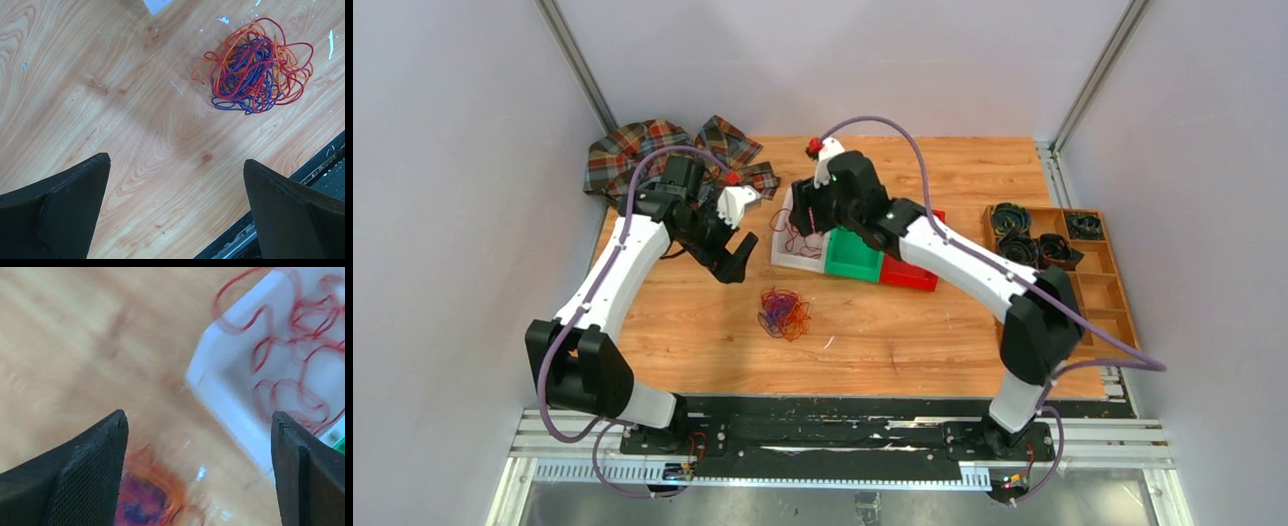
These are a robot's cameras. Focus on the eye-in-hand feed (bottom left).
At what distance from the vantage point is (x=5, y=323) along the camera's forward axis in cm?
44.8

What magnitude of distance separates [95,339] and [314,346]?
0.216 meters

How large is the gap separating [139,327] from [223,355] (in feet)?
0.358

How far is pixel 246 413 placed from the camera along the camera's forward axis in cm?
30.6

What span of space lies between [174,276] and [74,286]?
0.112m

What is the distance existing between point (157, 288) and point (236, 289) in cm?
8.0

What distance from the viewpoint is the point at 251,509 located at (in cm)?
33.8

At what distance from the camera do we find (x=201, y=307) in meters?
0.374

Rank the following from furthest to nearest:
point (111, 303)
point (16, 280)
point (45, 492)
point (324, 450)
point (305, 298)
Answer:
point (16, 280) → point (111, 303) → point (305, 298) → point (324, 450) → point (45, 492)

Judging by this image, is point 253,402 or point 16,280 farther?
point 16,280

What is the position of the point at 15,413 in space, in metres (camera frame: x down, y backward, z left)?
(0.016, -0.429, 0.161)

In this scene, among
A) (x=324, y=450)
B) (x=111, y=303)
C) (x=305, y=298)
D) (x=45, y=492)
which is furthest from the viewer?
(x=111, y=303)

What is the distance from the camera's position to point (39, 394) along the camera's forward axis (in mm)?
422

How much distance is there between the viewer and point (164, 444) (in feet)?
1.216

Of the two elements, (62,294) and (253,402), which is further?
(62,294)

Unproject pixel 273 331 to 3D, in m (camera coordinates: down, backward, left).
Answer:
(-0.058, -0.339, -0.090)

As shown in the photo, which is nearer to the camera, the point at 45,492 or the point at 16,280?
the point at 45,492

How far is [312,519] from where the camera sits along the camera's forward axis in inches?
3.34

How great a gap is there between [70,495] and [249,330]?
24.5 cm

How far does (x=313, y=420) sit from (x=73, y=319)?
262mm

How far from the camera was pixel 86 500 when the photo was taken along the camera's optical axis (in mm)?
103

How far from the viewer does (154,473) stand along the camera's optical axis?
358mm

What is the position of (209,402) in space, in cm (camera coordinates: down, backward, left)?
(0.5, -32.5, -3.1)
